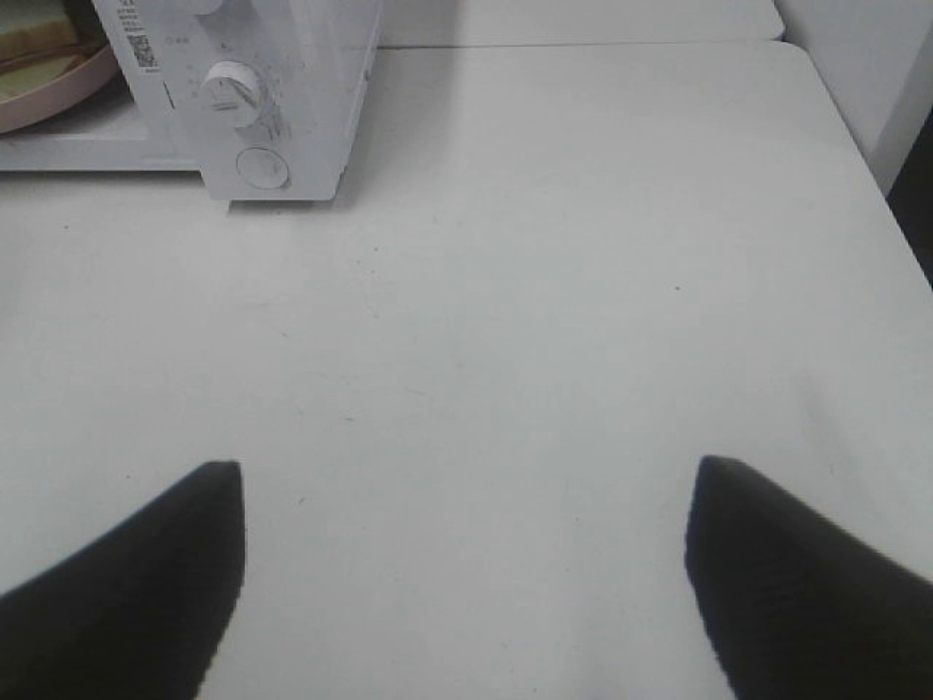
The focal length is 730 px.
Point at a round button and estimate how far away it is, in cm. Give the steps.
Position in the image: (260, 166)
Opposite edges: (238, 168), (287, 168)
Span in pixels = 287 - 238 = 49 px
Actual span ≈ 3.5 cm
Distance from the camera = focal length × actual span / span in pixels = 730 × 3.5 / 49 = 52.1 cm
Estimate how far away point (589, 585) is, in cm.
35.4
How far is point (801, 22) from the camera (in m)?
0.691
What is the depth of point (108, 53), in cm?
55.3
